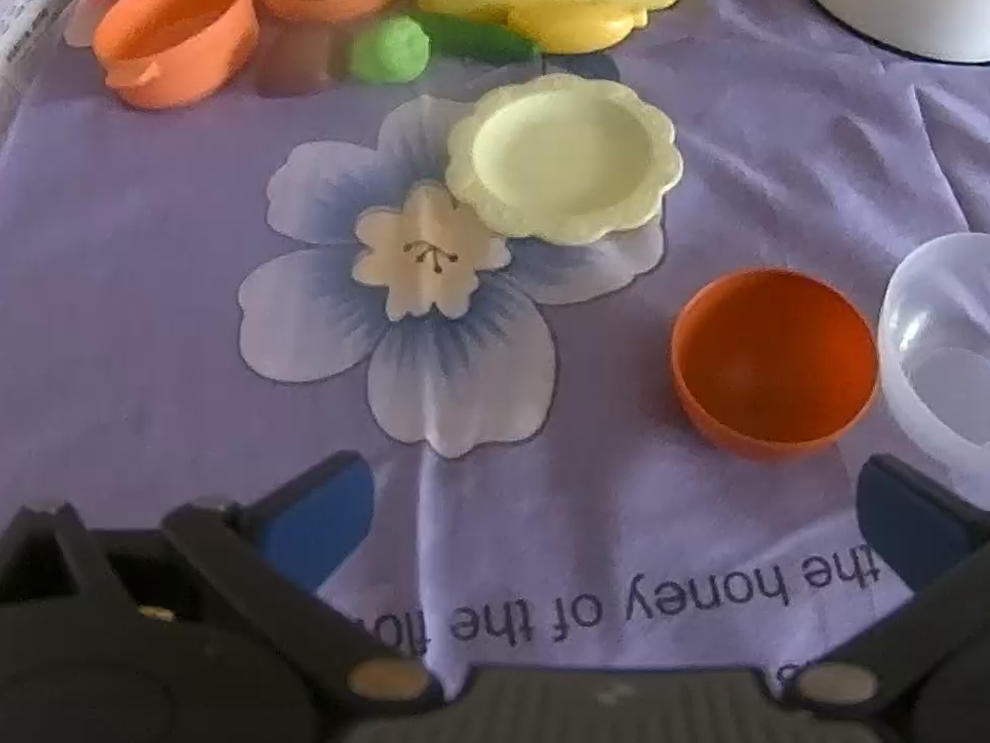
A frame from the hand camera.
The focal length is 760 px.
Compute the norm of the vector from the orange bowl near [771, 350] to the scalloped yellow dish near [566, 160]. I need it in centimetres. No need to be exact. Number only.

13

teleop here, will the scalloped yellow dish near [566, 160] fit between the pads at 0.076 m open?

no

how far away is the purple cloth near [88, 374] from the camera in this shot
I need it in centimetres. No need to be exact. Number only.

26

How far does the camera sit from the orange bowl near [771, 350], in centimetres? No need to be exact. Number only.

26

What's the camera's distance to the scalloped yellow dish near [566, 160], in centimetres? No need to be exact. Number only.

32

